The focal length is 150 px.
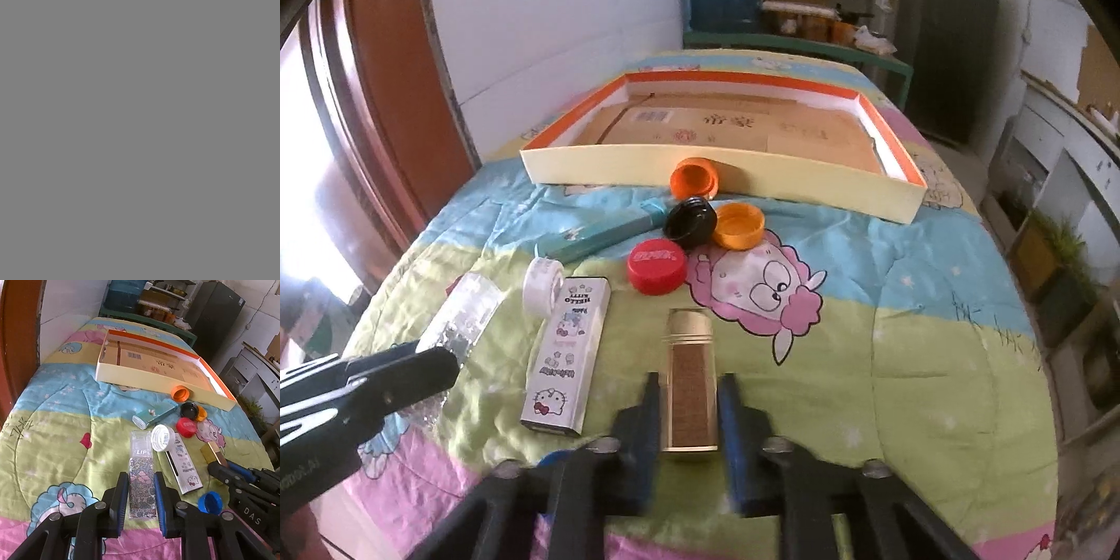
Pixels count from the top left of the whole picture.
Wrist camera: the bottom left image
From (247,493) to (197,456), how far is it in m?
0.090

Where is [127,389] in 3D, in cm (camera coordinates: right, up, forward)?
(-1.9, 4.7, 23.1)

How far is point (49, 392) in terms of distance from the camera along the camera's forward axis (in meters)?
0.181

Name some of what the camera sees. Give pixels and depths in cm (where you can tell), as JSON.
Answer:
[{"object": "blue cap", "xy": [210, 503], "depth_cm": 14.0}, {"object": "clear floral-printed box marked LIP", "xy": [142, 474]}]

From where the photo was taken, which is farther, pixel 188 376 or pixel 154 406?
pixel 188 376

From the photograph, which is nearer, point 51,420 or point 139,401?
point 51,420

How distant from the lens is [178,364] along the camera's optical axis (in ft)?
1.241

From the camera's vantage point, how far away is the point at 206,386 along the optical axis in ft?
1.141

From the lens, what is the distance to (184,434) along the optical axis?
0.655ft

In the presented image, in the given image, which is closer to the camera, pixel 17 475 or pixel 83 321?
pixel 17 475

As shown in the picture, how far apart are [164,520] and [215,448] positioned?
0.474 ft

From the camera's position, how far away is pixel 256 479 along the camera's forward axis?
13.5 cm

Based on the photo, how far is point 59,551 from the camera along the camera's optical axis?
4.1 centimetres

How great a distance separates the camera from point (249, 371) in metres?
1.145

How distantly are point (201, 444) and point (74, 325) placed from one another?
477mm

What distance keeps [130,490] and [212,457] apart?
0.402 ft

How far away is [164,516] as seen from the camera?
6.8cm

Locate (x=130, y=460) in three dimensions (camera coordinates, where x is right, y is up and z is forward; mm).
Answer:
(-8, -32, 116)
